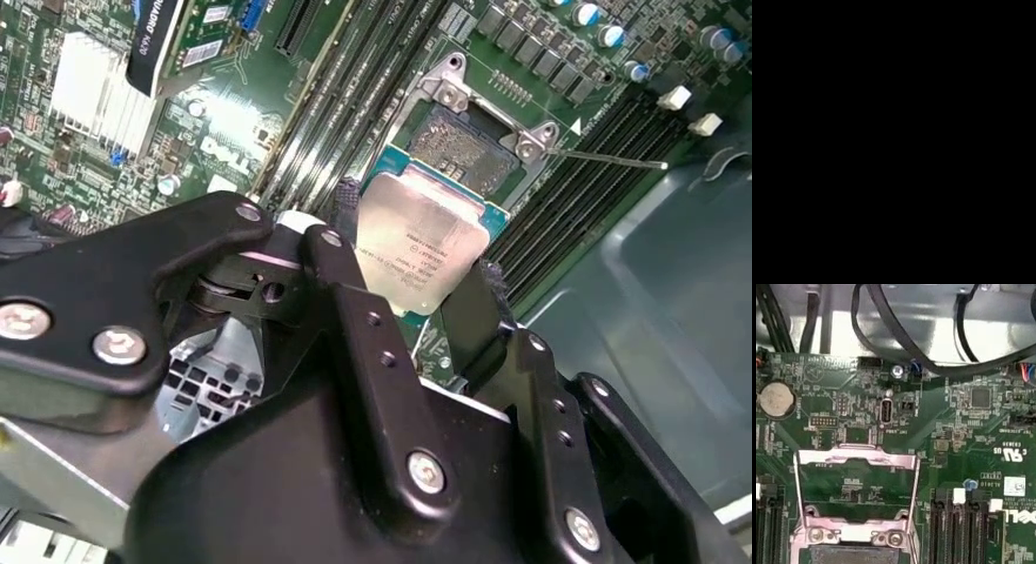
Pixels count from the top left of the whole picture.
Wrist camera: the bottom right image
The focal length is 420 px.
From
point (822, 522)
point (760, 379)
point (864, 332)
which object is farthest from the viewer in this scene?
point (864, 332)

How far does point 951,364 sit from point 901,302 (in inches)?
2.04

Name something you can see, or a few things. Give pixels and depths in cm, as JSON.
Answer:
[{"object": "green motherboard", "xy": [1022, 431], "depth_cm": 26.2}]

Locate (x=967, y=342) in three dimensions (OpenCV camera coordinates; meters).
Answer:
(0.046, -0.052, 0.280)

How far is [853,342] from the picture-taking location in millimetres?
278

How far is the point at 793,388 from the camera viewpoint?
256 mm

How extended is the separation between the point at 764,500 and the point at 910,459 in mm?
88

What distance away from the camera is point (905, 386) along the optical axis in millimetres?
261

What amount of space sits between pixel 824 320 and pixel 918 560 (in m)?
0.162

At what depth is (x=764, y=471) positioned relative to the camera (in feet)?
0.811

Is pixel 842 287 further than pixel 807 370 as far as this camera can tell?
Yes

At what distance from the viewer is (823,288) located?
282 millimetres

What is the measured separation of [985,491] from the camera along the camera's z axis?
0.250 meters

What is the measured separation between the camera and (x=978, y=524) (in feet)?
0.803

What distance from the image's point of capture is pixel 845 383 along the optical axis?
0.259 m

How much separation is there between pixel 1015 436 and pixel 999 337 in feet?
0.222

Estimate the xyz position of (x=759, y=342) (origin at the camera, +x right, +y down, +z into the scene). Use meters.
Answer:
(-0.088, -0.052, 0.276)

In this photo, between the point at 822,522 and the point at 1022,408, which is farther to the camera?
the point at 1022,408
